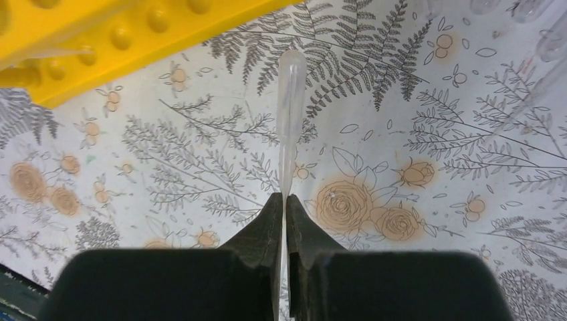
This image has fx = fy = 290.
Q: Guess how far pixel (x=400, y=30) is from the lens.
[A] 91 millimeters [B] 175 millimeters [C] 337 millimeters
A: B
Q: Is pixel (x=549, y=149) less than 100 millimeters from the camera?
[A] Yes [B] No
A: B
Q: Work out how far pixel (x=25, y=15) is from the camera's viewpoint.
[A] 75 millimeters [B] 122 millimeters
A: B
